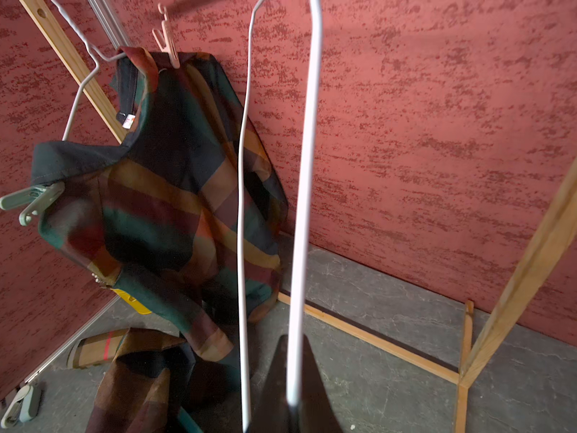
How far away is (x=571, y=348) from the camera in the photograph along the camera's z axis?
400 mm

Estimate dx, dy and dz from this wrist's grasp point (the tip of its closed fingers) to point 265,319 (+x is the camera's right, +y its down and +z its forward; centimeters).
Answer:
(-5.3, 17.0, 46.4)

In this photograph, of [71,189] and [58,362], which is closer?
[71,189]

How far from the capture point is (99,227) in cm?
31.4

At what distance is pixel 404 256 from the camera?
50.4cm

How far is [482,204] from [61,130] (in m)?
0.861

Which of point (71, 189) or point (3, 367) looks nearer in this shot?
point (71, 189)

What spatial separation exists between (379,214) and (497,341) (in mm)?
245

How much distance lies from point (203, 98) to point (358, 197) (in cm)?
33.0

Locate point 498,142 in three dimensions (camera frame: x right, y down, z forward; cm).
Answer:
(25.0, -8.2, 28.5)

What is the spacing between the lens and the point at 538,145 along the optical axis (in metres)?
0.266

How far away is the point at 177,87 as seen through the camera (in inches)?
15.31

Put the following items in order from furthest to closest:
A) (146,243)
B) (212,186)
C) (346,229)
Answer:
(346,229)
(212,186)
(146,243)

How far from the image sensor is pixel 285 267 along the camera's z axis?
0.647 meters

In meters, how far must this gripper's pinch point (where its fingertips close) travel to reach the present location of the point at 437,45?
0.322

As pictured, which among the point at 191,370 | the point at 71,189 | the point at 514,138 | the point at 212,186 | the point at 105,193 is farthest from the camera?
the point at 212,186

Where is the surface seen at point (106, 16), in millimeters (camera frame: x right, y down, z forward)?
(-424, -434, 559)

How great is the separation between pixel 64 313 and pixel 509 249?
3.333 feet

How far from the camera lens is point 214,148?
1.452 feet

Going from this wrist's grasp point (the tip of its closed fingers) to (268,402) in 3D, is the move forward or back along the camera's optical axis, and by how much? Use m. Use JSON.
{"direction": "back", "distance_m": 0.035}

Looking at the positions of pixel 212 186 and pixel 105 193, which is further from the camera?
pixel 212 186

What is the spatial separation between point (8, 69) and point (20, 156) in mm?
163

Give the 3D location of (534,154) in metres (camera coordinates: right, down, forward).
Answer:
(0.280, -0.065, 0.272)

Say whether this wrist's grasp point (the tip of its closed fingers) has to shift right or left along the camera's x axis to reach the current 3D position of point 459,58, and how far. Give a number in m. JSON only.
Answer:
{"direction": "right", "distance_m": 0.184}

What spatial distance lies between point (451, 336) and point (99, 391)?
1.850 ft

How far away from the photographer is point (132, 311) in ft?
2.156

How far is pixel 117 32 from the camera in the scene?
58.1 centimetres
